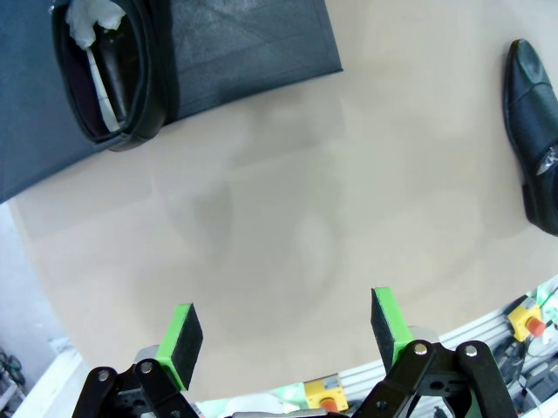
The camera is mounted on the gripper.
Query: How far does the camera sit from pixel (x=299, y=47)?
Result: 25.1 centimetres
Query: Give me the depth of pixel (x=78, y=278).
Result: 36.9 centimetres
Query: Going by depth from the camera, is the parked shoe at (x=114, y=70) the nearer one relative to pixel (x=276, y=321)?
Result: yep
Query: Need depth of pixel (x=367, y=63) from the camera.
Result: 31.8 centimetres
Query: Find the depth of pixel (x=130, y=16).
Result: 14.9 centimetres
Query: At what distance from the camera does pixel (x=361, y=30) appear?
Result: 30.8 centimetres
Query: Estimate, in the real 3D scene, the distance from pixel (x=276, y=321) to the parked shoe at (x=114, y=70).
Result: 33.8 centimetres
